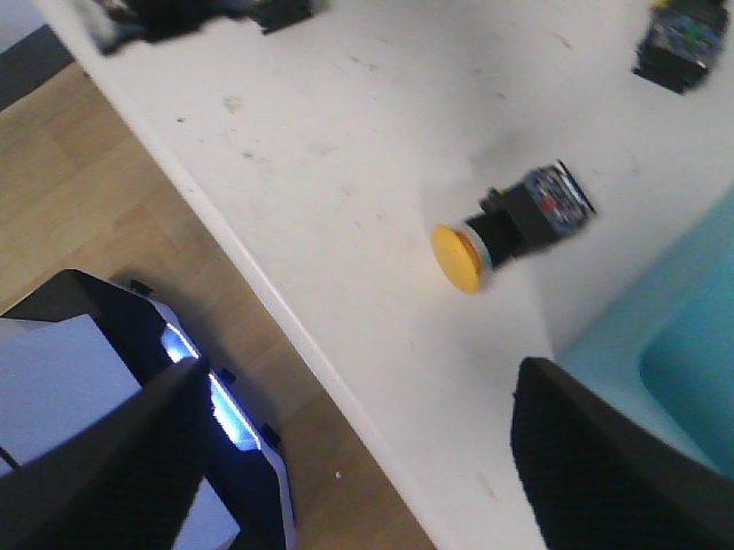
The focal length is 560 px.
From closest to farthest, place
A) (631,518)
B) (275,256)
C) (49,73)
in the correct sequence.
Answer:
(631,518), (275,256), (49,73)

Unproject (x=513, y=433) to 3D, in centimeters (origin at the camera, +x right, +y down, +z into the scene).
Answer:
(3.0, 3.6, 11.8)

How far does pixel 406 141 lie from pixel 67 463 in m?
0.277

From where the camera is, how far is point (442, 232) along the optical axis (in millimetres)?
289

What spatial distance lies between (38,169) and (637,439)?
4.174 feet

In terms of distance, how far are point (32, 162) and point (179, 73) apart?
38.65 inches

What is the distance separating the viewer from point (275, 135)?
324 millimetres

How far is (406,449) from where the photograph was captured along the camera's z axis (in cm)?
29.5

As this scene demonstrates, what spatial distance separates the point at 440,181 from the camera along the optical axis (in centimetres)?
32.3

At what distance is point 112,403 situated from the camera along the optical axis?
2.421ft

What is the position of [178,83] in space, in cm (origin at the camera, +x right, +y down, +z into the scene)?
(-11.1, -10.4, 32.6)

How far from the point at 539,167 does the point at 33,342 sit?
2.178 feet

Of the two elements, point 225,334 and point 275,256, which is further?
point 225,334

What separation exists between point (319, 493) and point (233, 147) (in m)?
0.955

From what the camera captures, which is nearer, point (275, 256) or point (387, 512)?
point (275, 256)

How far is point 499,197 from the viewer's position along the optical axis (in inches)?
11.46

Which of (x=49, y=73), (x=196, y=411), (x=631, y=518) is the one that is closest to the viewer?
(x=631, y=518)

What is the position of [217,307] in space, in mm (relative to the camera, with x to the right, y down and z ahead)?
(-305, 88, 1113)

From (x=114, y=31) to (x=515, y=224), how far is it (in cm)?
25.6

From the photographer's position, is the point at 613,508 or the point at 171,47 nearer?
the point at 613,508

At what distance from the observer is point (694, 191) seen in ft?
1.070

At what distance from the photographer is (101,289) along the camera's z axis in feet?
3.041

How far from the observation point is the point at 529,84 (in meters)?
0.335
